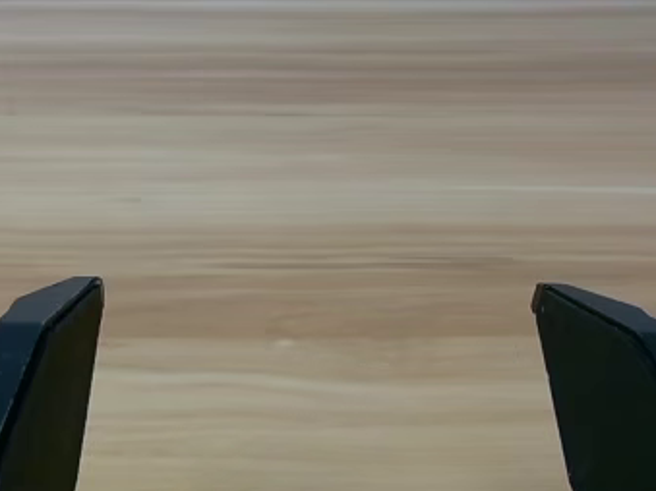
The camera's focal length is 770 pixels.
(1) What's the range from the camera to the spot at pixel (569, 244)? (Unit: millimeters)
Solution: 286 mm or so.
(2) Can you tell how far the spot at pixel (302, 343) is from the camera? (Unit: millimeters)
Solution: 241 mm.
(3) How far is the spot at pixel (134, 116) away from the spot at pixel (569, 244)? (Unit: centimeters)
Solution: Best guess: 19.9 cm.
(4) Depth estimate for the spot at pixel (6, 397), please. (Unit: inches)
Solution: The depth is 3.4 in.
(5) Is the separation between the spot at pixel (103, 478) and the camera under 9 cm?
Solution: No
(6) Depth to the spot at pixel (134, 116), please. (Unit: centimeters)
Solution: The spot at pixel (134, 116) sits about 35.2 cm away.
